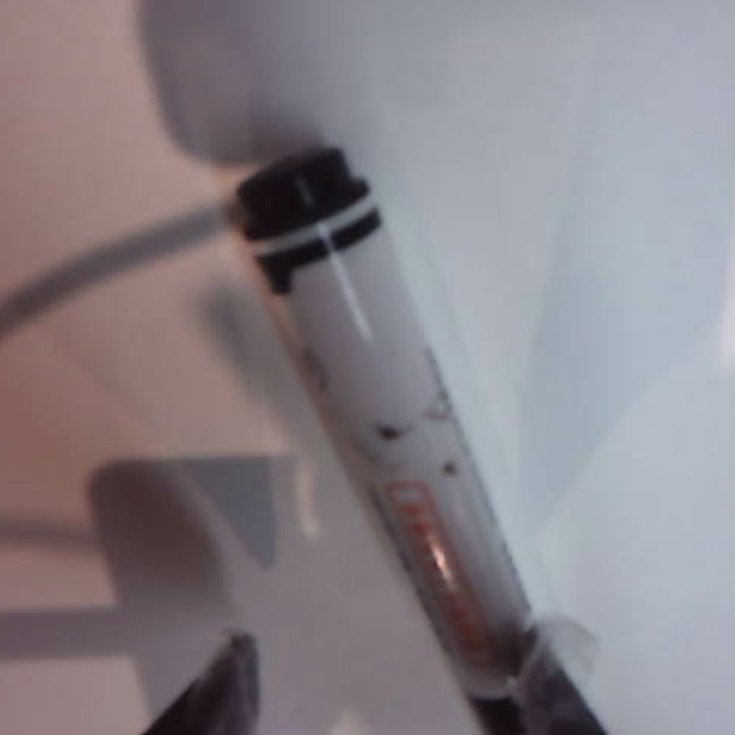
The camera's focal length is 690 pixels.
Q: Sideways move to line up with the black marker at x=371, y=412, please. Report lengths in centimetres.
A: 0.3 cm to the left
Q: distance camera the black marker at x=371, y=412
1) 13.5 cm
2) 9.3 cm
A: 2
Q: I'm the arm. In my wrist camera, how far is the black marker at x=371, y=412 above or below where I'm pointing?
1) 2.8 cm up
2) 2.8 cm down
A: 1
